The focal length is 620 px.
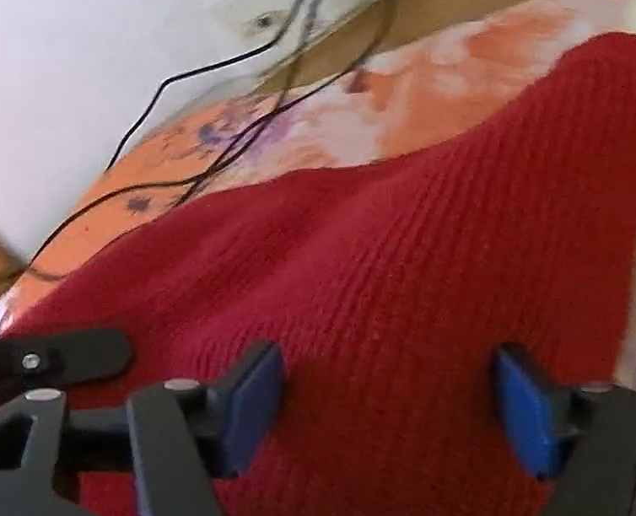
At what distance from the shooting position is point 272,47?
2.047 feet

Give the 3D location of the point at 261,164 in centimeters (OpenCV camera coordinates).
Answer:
(-4.7, -7.7, 51.7)

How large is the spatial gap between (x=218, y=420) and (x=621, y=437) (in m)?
0.06

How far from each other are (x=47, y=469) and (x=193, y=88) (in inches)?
23.66

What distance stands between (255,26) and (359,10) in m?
0.11

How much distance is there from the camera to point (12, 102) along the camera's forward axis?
0.58m

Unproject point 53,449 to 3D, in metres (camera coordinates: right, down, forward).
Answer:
(-0.036, 0.026, 0.077)

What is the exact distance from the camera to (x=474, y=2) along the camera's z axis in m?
0.51

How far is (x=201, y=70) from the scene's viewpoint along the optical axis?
2.047 feet

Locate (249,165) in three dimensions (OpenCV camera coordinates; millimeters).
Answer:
(-59, -77, 527)

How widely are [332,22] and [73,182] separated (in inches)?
12.84

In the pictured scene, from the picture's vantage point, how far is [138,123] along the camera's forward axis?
63.1cm

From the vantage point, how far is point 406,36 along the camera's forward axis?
1.753ft

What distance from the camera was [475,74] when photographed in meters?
0.40

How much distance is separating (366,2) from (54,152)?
1.200ft

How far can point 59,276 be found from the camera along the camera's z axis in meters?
0.59

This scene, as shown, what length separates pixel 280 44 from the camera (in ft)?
2.05
